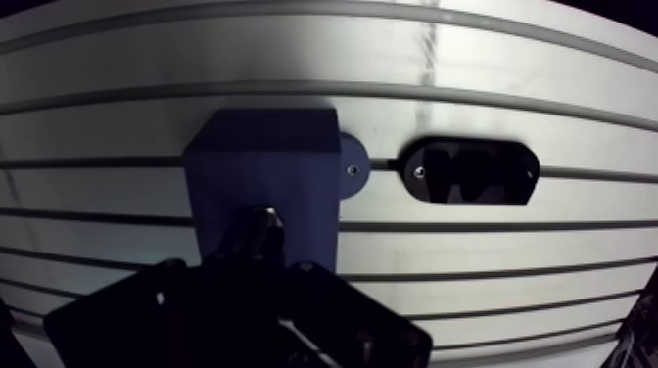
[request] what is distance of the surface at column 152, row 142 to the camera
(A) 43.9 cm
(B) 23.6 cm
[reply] (B)
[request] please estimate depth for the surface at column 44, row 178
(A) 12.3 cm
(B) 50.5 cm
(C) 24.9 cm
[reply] (C)
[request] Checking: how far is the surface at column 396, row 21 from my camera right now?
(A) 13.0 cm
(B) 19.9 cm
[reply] (B)
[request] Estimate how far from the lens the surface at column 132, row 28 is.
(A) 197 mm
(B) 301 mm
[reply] (A)
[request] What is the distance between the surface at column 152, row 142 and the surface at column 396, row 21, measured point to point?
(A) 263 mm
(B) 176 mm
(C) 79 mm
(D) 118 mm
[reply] (B)
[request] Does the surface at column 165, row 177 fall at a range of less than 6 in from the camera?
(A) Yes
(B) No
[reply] (B)
